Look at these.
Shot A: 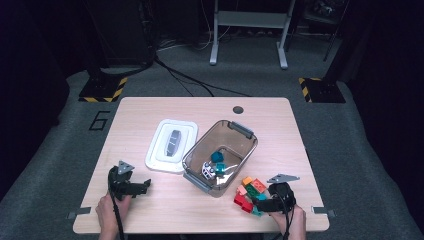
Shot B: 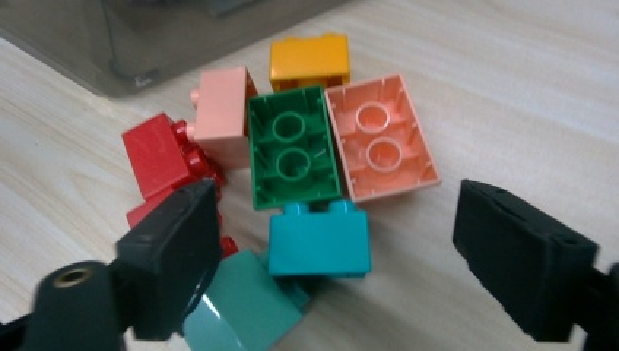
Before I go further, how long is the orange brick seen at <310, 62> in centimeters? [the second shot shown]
The maximum extent of the orange brick seen at <310, 62> is roughly 3.2 cm.
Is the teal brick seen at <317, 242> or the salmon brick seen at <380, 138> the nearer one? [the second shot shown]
In the comparison between the teal brick seen at <317, 242> and the salmon brick seen at <380, 138>, the closer to the camera is the teal brick.
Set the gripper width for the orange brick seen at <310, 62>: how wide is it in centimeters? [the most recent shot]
The width of the orange brick seen at <310, 62> is 2.0 cm.
